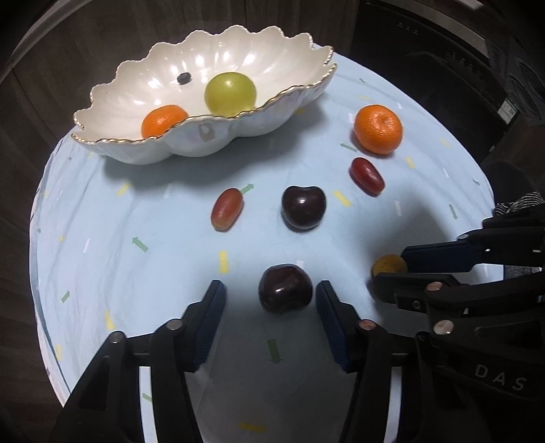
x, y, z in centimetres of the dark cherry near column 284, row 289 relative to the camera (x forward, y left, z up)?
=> (10.5, -0.8, -3.0)
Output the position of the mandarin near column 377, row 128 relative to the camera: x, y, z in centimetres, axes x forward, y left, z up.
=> (14.5, -9.1, 8.8)
